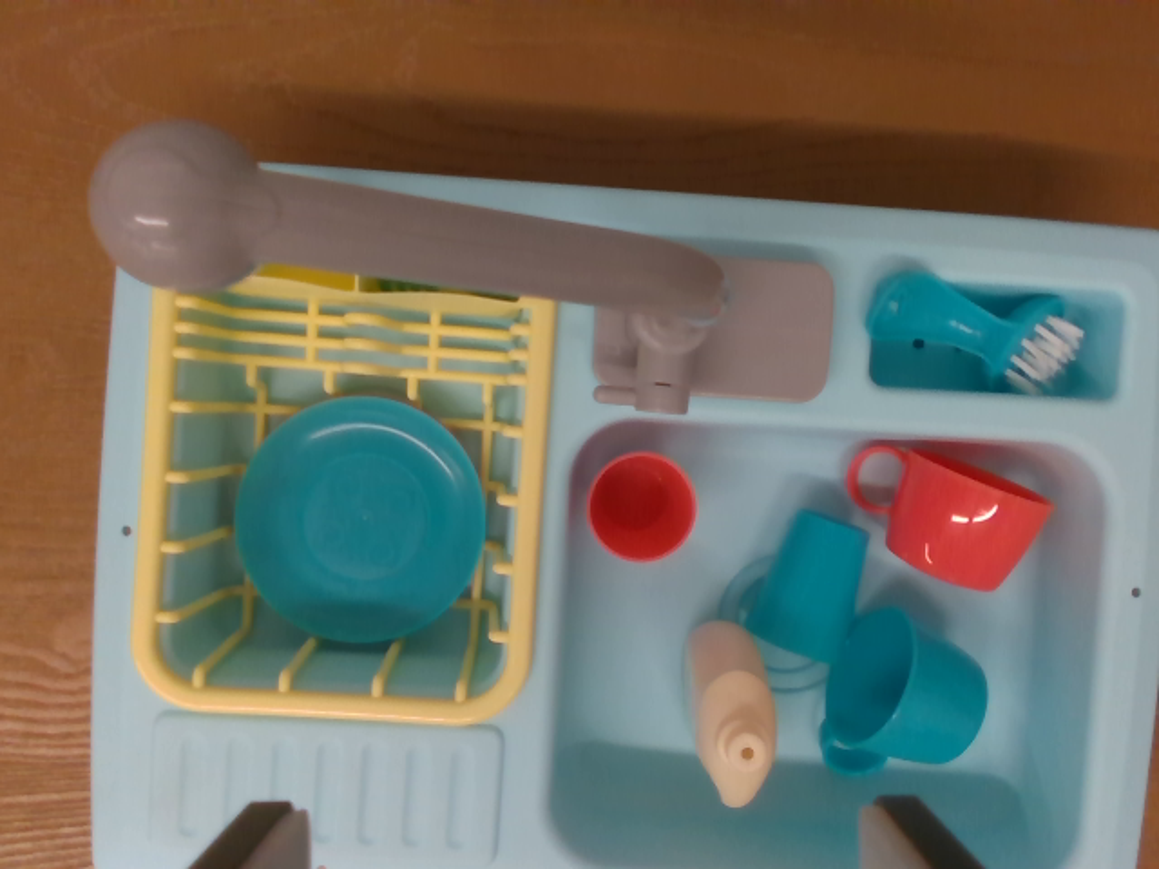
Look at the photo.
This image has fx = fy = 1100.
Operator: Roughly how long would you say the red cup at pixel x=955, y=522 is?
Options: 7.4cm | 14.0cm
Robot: 7.4cm
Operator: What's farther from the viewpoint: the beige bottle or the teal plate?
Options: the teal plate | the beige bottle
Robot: the teal plate
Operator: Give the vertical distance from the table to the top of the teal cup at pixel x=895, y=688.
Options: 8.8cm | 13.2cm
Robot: 8.8cm
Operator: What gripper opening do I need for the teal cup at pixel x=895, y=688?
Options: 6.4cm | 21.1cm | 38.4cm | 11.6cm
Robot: 6.4cm
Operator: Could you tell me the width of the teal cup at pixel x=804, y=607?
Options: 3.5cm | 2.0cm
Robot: 3.5cm
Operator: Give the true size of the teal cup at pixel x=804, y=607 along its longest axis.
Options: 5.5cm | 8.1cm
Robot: 5.5cm
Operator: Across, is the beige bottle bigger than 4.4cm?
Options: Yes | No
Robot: No
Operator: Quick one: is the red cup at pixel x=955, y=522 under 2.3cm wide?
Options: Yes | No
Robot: No
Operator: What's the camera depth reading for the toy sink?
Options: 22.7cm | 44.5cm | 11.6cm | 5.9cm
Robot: 44.5cm
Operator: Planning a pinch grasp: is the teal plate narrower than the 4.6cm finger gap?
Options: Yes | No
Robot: No
